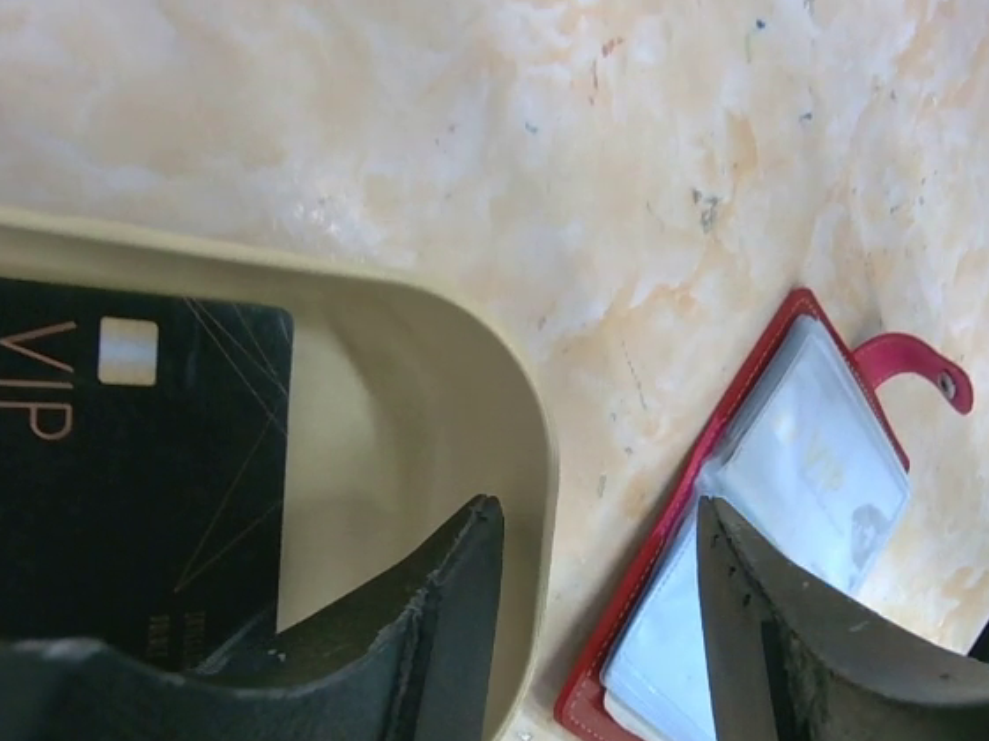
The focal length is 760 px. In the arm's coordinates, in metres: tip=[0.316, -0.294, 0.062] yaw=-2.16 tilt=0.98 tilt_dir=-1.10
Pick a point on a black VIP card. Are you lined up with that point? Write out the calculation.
Black VIP card: at (104, 427)
Spot straight below the gripper: (480, 486)
Gap right in the picture ~ -0.080 m
Gap up in the picture ~ 0.019 m
Picture right, in the arm's axes = (cos(yaw), sin(yaw)) = (cos(-2.16), sin(-2.16)) = (-0.556, -0.831)
Picture up, in the arm's axes = (-sin(yaw), cos(yaw)) = (0.831, -0.556)
Move = gap right * picture right + gap up * picture up = -0.080 * (-0.556, -0.831) + 0.019 * (0.831, -0.556) = (0.060, 0.056) m
New position = tip + move = (0.316, -0.294) + (0.060, 0.056) = (0.376, -0.238) m
Distance to move = sqrt(0.060**2 + 0.056**2) = 0.082 m
Lined up (within 0.02 m)? 0.082 >= 0.02, so no
